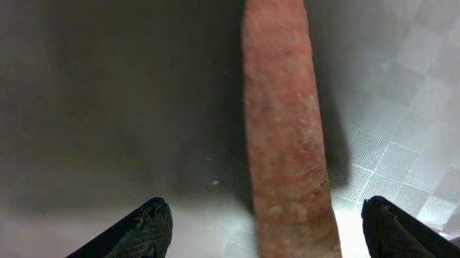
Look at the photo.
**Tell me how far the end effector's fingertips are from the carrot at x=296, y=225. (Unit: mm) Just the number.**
12

